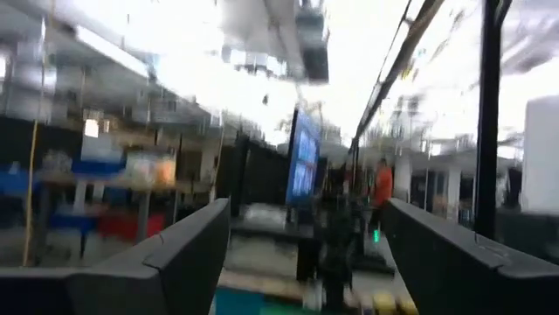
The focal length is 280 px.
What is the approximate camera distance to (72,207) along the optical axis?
3.230m

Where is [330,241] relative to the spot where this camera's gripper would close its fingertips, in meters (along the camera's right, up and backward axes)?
(0.122, -0.203, -0.661)

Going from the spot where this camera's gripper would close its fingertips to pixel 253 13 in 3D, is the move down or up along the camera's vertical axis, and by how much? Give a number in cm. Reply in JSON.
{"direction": "up", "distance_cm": 179.4}

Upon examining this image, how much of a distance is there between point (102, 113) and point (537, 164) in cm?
537.7

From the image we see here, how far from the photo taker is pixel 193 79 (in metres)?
4.449

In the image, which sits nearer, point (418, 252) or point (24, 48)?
point (418, 252)

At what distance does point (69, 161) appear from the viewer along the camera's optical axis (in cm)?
300.3

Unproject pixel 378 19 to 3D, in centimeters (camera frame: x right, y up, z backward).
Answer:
(112.8, 163.8, -328.2)

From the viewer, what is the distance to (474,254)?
6.3 cm

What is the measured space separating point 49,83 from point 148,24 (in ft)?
5.845

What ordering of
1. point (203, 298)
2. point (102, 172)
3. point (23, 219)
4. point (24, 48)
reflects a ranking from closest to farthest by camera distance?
point (203, 298), point (102, 172), point (23, 219), point (24, 48)

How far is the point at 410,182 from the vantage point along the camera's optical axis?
447.4cm

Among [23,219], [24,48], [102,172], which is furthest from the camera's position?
[24,48]

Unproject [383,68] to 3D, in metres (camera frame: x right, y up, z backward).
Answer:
(1.401, 1.269, -3.915)

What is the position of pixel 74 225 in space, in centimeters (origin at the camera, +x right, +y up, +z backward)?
(-229.2, -71.8, -309.5)

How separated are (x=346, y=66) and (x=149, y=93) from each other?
3.102 m

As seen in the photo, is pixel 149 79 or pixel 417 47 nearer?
pixel 417 47

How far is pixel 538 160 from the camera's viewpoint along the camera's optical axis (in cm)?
206.2

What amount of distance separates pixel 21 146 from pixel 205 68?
2518mm

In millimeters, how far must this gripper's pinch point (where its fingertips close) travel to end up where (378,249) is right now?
1138

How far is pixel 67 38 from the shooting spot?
12.549 ft

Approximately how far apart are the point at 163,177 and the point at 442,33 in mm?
3671

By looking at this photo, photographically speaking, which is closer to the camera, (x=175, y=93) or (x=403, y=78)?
(x=403, y=78)

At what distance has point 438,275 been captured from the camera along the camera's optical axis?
0.074 metres

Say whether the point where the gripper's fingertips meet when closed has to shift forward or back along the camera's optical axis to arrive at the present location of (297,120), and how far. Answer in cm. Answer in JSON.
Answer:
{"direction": "forward", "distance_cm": 112.9}

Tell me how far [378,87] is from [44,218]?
4491 mm

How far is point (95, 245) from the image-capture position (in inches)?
148.73
